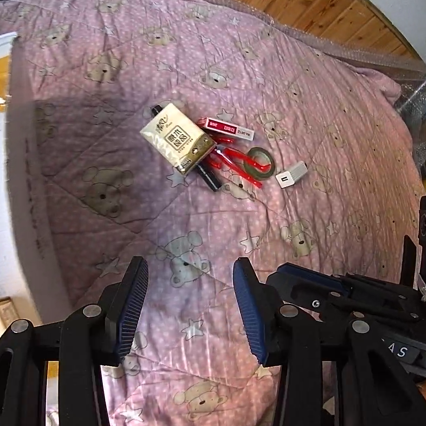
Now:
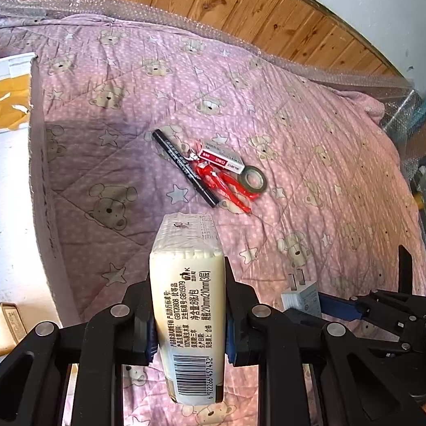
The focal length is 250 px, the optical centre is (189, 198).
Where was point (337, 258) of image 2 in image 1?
[342, 248]
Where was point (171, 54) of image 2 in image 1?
[176, 21]
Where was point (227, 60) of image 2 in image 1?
[237, 28]
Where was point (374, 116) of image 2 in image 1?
[389, 96]
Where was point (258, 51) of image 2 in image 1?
[270, 19]
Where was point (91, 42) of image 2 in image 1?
[88, 10]
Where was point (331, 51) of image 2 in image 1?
[349, 25]
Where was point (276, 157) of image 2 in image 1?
[285, 137]
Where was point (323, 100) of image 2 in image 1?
[338, 75]
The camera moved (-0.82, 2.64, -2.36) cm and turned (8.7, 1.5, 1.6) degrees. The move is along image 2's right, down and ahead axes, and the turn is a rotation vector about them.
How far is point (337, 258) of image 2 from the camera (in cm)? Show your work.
Match in image 1: (342, 248)
Lens distortion: too large to triangulate
Estimated depth ≈ 38.2 cm
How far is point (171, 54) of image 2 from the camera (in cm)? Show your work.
Match in image 1: (176, 21)
Lens distortion: too large to triangulate
Estimated depth ≈ 46.3 cm
